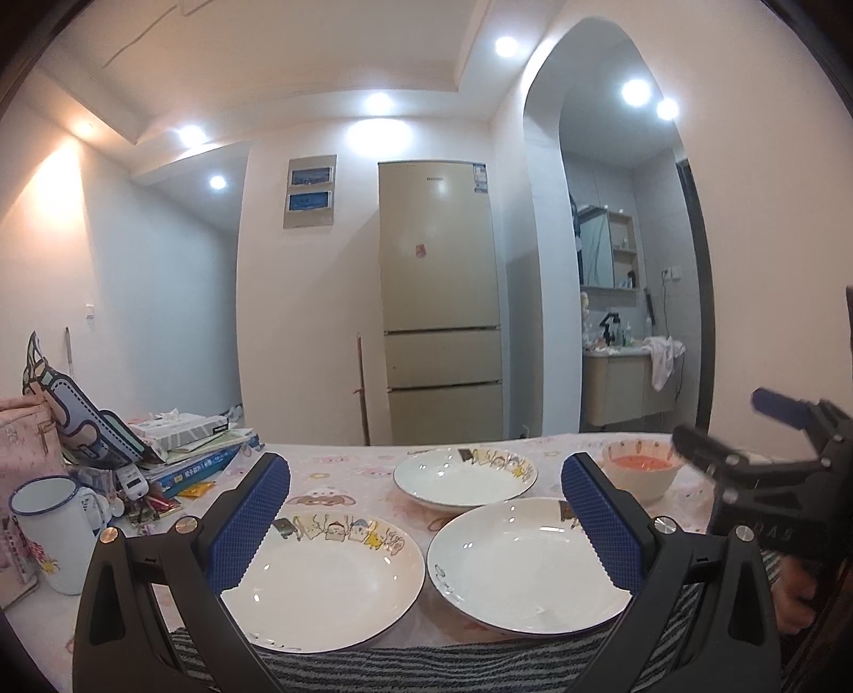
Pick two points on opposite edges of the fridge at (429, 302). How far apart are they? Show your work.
Real size ≈ 51.9 cm
Edges: (383, 305), (498, 298)
Apparent size = √((498 − 383)² + (305 − 298)²) = 115 px
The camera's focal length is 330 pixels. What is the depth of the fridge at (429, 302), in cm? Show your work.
Distance = focal length × real size ÷ apparent size = 330 × 51.9 ÷ 115 = 148.9 cm
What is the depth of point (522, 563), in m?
0.261
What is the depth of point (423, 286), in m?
1.412
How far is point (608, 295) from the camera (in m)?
2.064
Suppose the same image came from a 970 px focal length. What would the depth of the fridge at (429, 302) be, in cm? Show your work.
Distance = focal length × real size ÷ apparent size = 970 × 51.9 ÷ 115 = 437.8 cm
